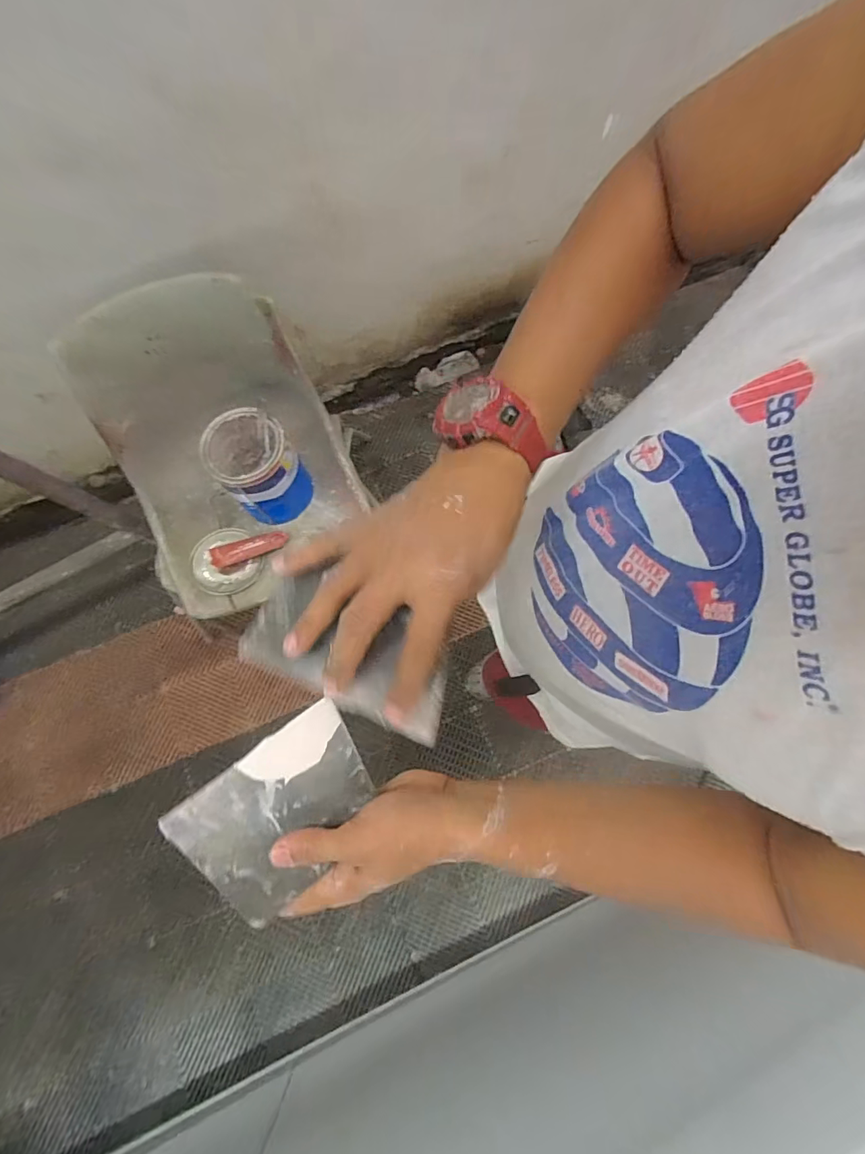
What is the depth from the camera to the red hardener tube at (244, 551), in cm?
108.3
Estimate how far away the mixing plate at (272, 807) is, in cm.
36.0
